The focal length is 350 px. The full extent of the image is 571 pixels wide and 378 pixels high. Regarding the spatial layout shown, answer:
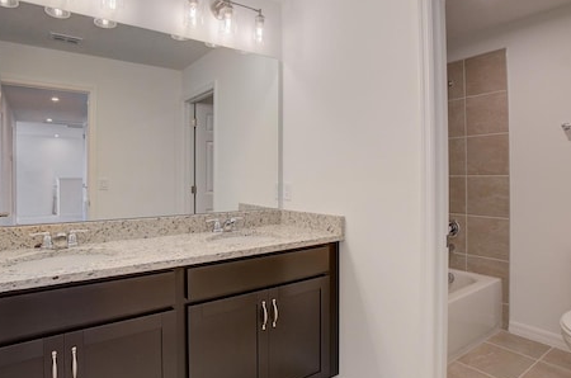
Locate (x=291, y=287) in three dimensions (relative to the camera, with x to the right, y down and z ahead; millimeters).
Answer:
(29, 495, 1786)

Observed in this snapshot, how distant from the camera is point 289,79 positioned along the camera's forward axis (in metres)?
2.28

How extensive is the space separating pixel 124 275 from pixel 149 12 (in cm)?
140

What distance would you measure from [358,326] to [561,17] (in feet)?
8.20

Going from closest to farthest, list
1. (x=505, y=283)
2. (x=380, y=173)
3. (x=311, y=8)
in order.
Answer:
(x=380, y=173)
(x=311, y=8)
(x=505, y=283)

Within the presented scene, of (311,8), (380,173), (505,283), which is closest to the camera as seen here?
(380,173)

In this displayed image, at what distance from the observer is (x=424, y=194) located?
1525 millimetres

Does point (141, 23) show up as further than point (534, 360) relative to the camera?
No

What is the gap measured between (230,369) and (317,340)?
53cm

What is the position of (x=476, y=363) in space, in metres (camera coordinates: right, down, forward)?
(1.24, 1.13, 2.31)

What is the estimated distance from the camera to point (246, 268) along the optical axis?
1.63 metres

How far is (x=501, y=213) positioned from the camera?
9.03ft

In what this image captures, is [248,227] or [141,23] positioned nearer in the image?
[141,23]

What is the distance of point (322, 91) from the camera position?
2.04 meters

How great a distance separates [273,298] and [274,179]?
2.86 ft

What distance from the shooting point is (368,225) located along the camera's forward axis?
1.81 meters

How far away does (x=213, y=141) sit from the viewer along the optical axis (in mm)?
2269

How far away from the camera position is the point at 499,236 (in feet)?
9.10

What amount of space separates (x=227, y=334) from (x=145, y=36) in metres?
1.60

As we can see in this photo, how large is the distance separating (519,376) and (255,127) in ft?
7.40

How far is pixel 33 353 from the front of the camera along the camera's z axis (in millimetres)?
1177

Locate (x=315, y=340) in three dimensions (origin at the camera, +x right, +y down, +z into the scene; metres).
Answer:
(0.16, 0.81, 1.91)

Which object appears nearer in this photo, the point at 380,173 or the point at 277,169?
the point at 380,173
